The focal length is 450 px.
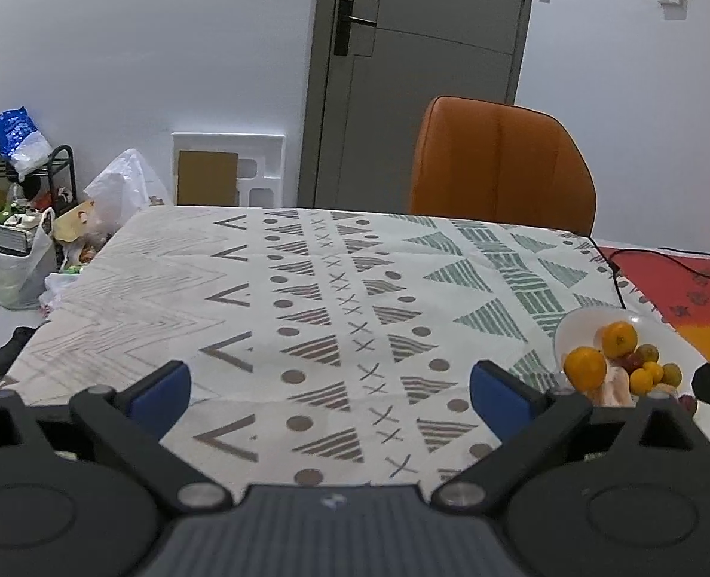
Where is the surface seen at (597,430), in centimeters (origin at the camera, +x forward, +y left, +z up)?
(8.4, -5.4, -3.2)

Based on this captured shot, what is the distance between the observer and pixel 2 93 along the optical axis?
1.320 m

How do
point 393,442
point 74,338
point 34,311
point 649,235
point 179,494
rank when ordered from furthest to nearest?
point 34,311
point 649,235
point 74,338
point 393,442
point 179,494

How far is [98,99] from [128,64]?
0.192 m

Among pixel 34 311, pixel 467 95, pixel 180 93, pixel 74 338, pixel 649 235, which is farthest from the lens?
pixel 467 95

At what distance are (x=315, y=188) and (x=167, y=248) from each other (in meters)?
1.398

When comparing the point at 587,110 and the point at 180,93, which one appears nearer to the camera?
the point at 587,110

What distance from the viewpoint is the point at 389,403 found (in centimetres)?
33.2

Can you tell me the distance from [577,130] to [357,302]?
1.319 m

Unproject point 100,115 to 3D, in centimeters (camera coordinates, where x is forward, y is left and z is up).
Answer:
(149.1, 103.5, 69.5)

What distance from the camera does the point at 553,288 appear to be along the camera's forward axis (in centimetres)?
50.9

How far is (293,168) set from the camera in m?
1.751

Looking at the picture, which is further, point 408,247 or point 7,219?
point 7,219

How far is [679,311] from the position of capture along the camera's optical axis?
1.710 feet

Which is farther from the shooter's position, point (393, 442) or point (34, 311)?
point (34, 311)

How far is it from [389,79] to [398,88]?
5.1 centimetres

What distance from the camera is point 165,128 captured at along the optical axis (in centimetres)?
157.8

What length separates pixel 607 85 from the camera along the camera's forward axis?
1.147 m

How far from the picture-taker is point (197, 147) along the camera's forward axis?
1.612 m

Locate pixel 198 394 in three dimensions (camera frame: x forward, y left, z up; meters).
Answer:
(0.305, 0.113, -0.079)

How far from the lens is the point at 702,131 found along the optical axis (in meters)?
0.805

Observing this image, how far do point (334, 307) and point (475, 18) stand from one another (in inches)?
64.87

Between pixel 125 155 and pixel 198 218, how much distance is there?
119.3 centimetres
